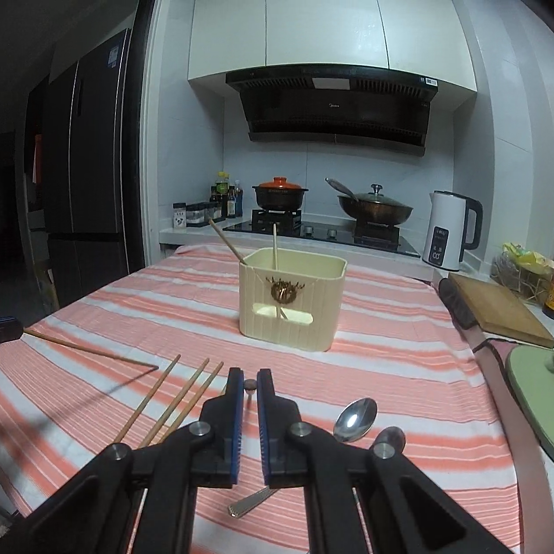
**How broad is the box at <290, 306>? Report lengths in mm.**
158 mm

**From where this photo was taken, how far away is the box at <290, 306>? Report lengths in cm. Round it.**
40 cm

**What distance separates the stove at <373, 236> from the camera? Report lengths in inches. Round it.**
38 in

